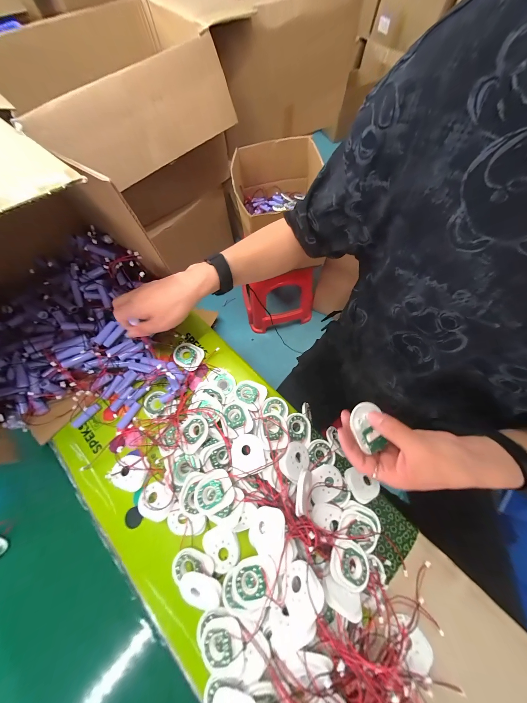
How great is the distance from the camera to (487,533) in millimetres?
520

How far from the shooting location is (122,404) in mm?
408

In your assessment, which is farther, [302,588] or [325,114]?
[325,114]

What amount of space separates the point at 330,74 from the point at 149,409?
1.73m

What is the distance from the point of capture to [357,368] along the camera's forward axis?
422 millimetres

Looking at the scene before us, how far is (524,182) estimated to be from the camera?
0.15 m

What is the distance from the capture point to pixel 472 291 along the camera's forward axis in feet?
0.67

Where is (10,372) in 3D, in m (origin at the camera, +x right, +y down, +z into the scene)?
(-0.432, 0.035, 0.379)

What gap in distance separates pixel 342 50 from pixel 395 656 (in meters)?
1.98

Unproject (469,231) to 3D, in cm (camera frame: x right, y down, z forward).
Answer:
(17.3, -10.1, 18.6)

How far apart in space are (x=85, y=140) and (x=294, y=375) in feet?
3.09

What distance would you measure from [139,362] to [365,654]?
53.0 cm

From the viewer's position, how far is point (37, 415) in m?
0.41

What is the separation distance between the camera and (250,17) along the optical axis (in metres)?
0.79

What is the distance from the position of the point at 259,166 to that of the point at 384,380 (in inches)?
34.90

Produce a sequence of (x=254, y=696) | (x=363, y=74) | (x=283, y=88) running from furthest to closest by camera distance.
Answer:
1. (x=363, y=74)
2. (x=283, y=88)
3. (x=254, y=696)

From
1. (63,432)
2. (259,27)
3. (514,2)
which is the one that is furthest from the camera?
(259,27)

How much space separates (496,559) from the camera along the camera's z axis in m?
0.47

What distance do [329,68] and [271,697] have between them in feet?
6.46

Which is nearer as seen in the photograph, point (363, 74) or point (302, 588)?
point (302, 588)

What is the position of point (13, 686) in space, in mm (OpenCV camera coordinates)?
(-513, 685, 454)

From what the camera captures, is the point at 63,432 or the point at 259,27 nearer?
the point at 63,432

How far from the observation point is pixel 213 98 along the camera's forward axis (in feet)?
2.48
